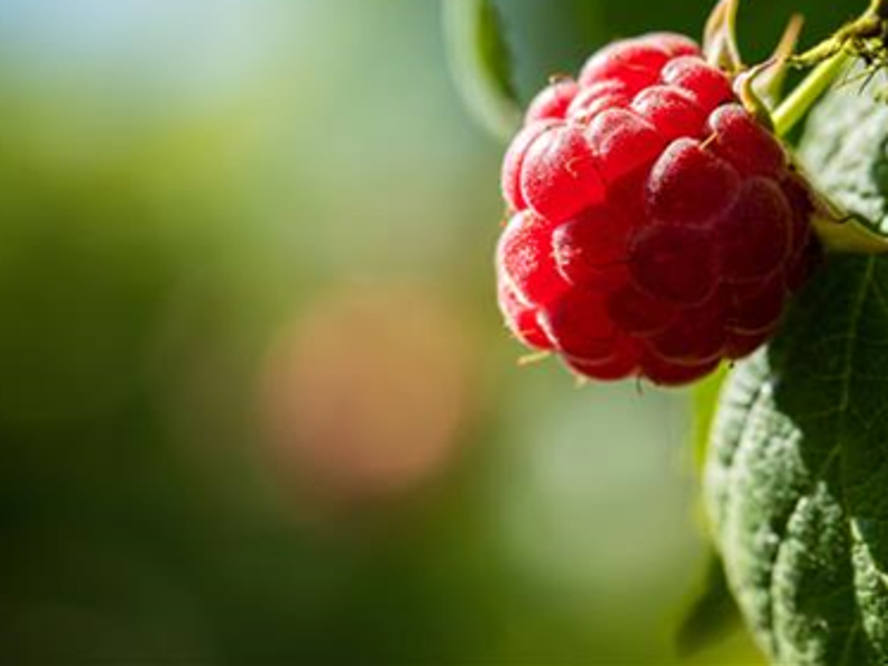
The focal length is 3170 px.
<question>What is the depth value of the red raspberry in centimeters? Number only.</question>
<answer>18.2</answer>
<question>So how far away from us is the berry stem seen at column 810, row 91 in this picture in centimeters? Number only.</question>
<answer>18.1</answer>
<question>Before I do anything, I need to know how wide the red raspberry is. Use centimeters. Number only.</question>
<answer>2.0</answer>
